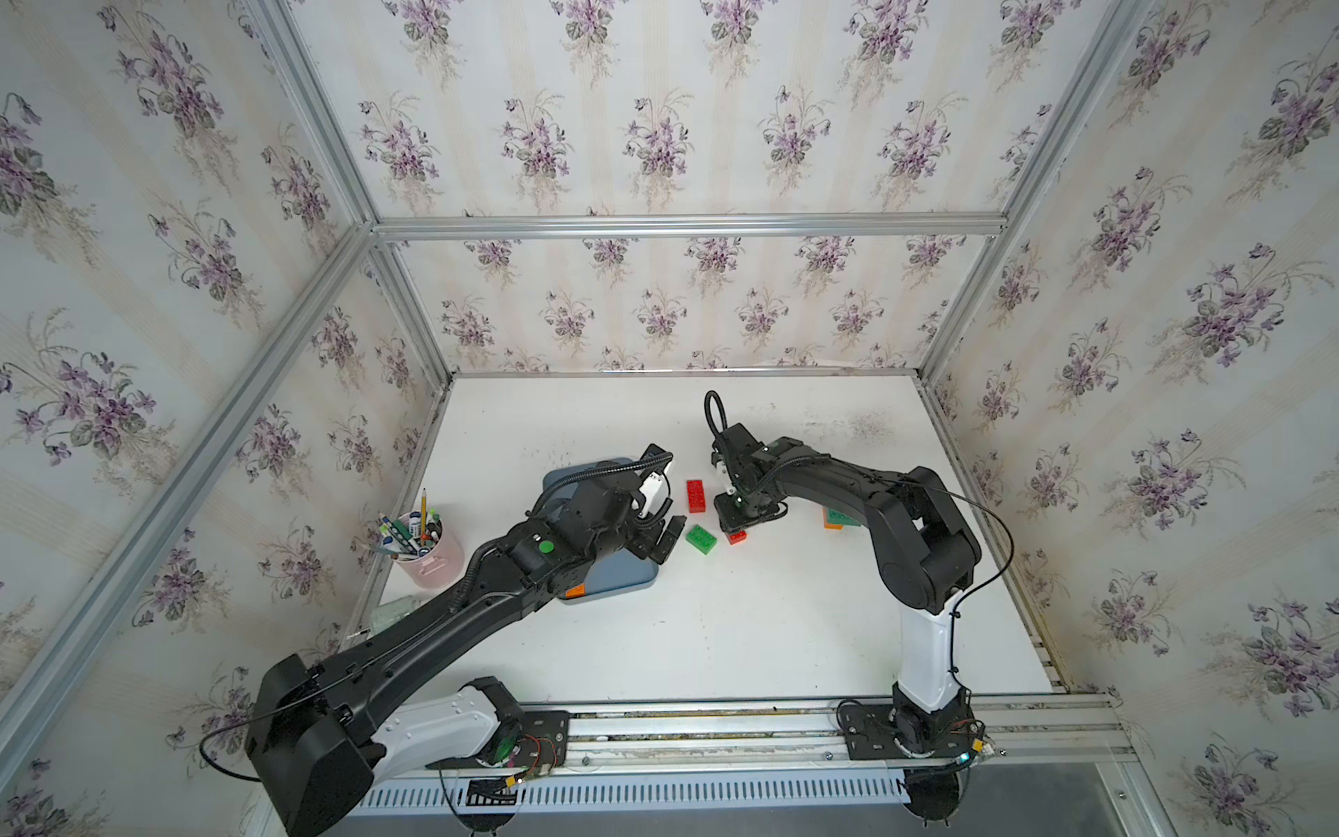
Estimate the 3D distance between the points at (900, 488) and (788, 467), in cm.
14.9
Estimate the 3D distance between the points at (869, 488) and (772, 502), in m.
0.337
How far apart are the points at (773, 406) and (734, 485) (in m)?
0.462
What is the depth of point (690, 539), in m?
0.950
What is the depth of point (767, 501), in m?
0.812
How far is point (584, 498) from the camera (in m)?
0.561
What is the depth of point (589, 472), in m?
0.562
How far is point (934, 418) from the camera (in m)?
1.184
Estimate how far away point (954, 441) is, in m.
1.177
